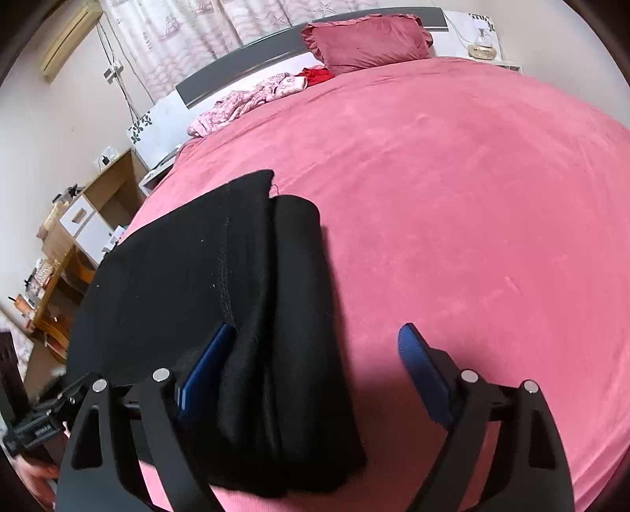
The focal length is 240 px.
6cm — is point (467,231) closer than that to the camera? Write 1 for yes and 0 for no.
0
What depth would a depth sensor at the camera report for point (370,438)?
9.7cm
Find the depth of point (459,219).
16.0cm
Looking at this photo, what's the depth of point (303,196)?
24.8cm
Check: point (252,100) nearer than 200cm to camera? Write 1 for yes and 0 for no.
1
Pick the nearer of point (178,416) and point (476,245).
Point (178,416)
How far is it from point (303,196) over to point (252,100)?
114.9cm
How far would I have to move to get from point (467,231) to point (370,438) in a straight line?
15.0cm
